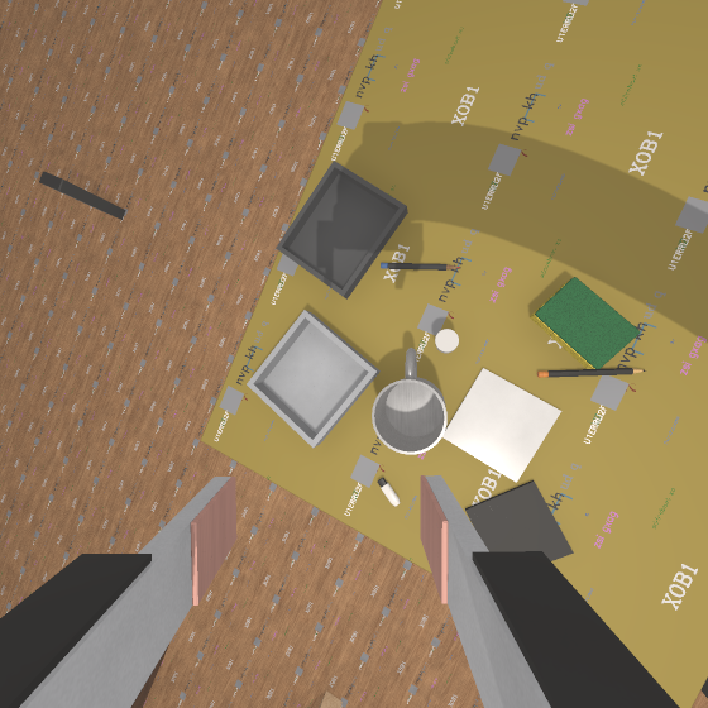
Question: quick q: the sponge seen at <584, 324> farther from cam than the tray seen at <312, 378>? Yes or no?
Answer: No.

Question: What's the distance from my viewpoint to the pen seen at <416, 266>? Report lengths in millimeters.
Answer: 483 mm.

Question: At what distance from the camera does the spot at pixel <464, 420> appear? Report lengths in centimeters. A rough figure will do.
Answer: 46 cm.

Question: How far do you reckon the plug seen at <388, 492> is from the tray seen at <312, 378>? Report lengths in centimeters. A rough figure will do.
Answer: 18 cm.

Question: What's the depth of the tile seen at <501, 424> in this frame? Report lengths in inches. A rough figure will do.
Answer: 18 in.

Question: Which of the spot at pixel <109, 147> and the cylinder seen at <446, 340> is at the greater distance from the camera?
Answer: The spot at pixel <109, 147>.

